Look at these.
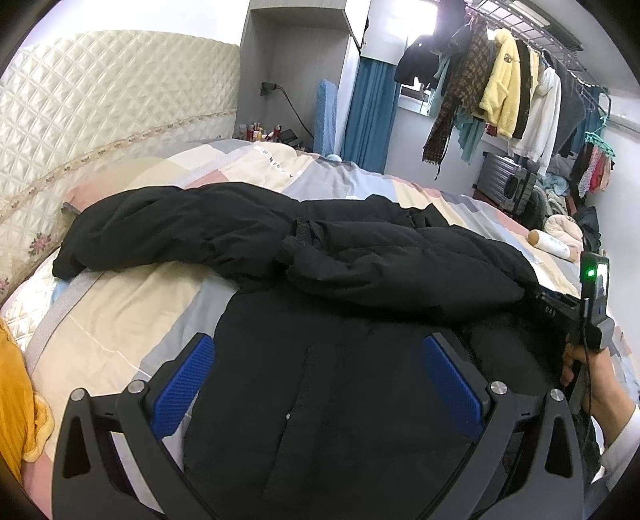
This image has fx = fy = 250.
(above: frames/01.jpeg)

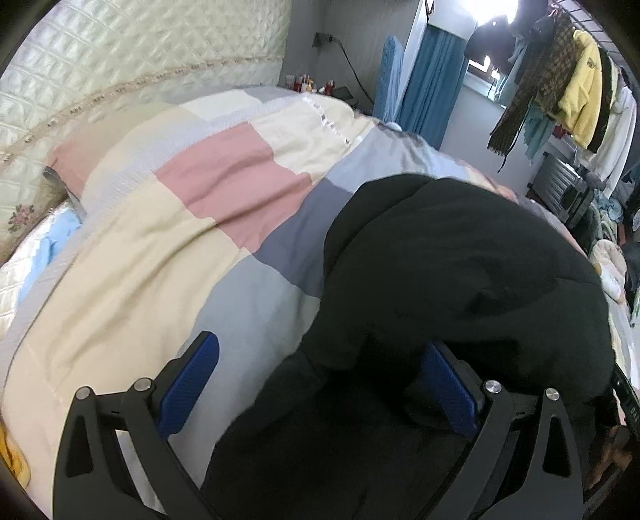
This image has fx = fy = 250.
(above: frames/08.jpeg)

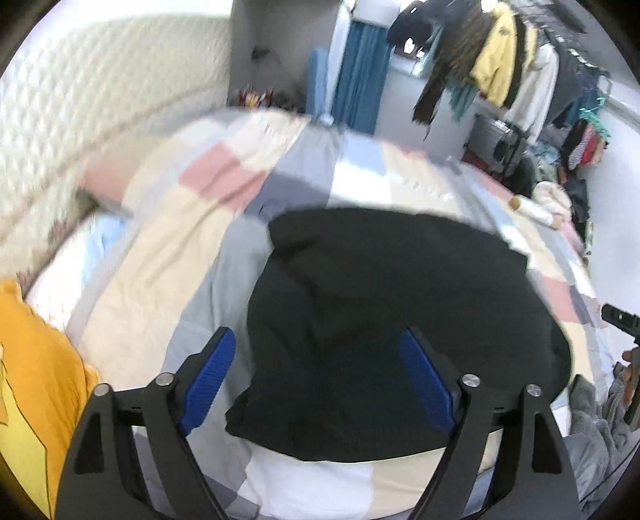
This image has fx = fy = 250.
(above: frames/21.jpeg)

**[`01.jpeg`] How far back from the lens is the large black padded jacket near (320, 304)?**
277mm.

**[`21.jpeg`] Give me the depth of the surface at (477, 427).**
46mm.

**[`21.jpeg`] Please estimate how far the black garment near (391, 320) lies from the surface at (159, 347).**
284mm.

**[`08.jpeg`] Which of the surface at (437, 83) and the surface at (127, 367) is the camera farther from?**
The surface at (437, 83).

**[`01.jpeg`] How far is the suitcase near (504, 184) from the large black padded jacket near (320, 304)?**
2007mm.

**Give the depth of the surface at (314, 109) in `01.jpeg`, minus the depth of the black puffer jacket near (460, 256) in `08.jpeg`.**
1063mm.

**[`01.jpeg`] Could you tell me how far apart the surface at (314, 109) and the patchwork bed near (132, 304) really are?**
1318mm.

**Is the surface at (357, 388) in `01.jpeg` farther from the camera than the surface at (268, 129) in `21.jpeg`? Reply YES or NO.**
NO.

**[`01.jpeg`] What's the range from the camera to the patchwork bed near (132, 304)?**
248mm.

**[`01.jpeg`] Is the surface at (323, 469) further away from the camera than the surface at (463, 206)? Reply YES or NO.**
NO.

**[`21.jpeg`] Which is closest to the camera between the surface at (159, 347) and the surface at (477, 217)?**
The surface at (159, 347).

